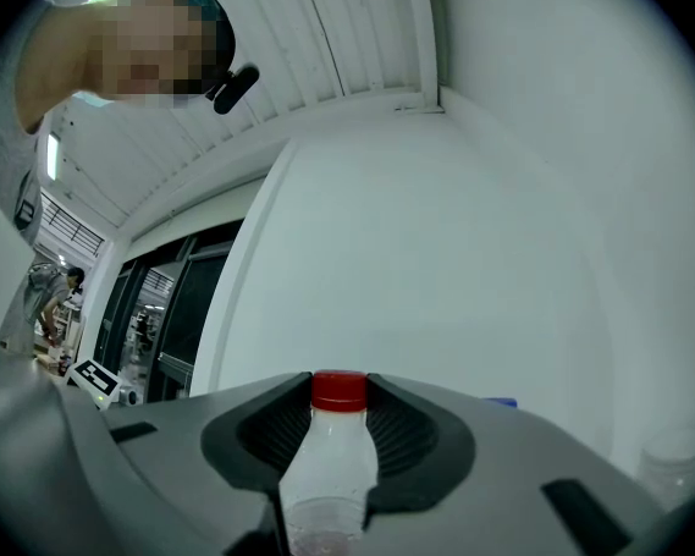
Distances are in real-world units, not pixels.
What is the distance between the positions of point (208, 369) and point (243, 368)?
12.9 cm

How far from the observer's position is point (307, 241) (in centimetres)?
57.9

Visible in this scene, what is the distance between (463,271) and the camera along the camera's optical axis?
410 millimetres

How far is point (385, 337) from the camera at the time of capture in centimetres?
38.8

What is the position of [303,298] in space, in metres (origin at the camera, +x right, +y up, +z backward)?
(-0.118, -0.055, -0.483)

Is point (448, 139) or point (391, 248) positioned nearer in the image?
point (391, 248)

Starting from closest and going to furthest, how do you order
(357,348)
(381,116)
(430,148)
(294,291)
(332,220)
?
1. (357,348)
2. (294,291)
3. (332,220)
4. (430,148)
5. (381,116)

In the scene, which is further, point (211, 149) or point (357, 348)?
point (211, 149)

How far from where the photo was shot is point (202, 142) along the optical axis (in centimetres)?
129.7

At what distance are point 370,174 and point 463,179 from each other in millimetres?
341

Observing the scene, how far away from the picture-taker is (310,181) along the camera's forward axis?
747 mm

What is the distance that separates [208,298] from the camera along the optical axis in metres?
1.013

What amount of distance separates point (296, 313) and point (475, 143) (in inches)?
39.47

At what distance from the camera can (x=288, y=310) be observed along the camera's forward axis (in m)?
0.477

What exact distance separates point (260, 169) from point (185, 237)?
933 mm

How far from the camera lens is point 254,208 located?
2.386 ft

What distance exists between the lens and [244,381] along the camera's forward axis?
409 mm

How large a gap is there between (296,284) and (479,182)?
27.45 inches

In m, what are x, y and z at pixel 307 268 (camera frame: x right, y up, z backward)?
(-0.117, 0.029, -0.528)

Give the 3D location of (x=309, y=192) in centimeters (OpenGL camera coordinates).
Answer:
(-15.1, 34.9, -70.6)

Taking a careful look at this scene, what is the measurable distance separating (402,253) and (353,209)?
0.237 metres

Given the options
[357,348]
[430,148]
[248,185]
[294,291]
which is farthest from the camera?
[248,185]

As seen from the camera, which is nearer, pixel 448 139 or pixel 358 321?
pixel 358 321
